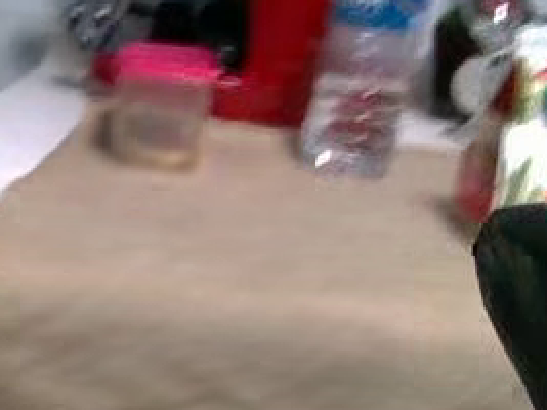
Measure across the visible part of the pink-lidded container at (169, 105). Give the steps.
Real span ≈ 5.7 cm
Opposite edges: (114, 100), (207, 110)
Apparent span = √((207 - 114)² + (110 - 100)²) = 94 px
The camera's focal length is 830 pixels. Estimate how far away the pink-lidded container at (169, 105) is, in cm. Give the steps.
Distance = focal length · real span / apparent span = 830 · 5.7 / 94 = 50.3 cm
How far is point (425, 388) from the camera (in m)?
0.305
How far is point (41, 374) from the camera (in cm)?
31.2
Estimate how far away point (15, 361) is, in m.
0.313
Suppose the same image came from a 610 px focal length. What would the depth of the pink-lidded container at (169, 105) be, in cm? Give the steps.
Distance = focal length · real span / apparent span = 610 · 5.7 / 94 = 37.0 cm
